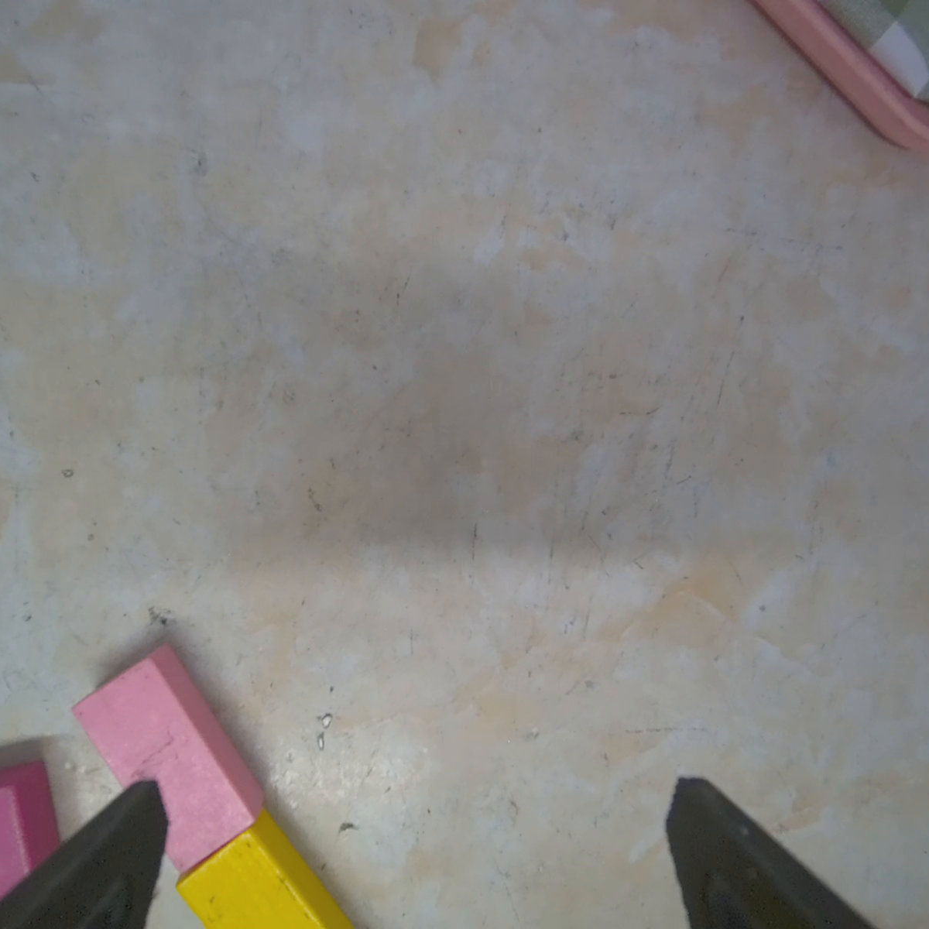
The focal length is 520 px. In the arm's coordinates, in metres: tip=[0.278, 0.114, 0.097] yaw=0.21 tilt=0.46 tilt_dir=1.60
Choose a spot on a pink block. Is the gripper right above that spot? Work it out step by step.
Pink block: pixel (173, 757)
Going straight down, the gripper lands at: (404, 640)
Gap right in the picture ≈ -0.071 m
Gap up in the picture ≈ -0.028 m
Picture right, in the arm's axes = (cos(yaw), sin(yaw)) = (cos(0.21), sin(0.21)) = (0.978, 0.208)
Picture up, in the arm's axes = (-sin(yaw), cos(yaw)) = (-0.208, 0.978)
Move = gap right * picture right + gap up * picture up = -0.071 * (0.978, 0.208) + (-0.028) * (-0.208, 0.978) = (-0.064, -0.042) m
New position = tip + move = (0.278, 0.114) + (-0.064, -0.042) = (0.214, 0.072) m
Distance to move = sqrt((-0.064)^2 + (-0.042)^2) = 0.077 m
Lined up (within 0.02 m)? 0.077 >= 0.02, so no
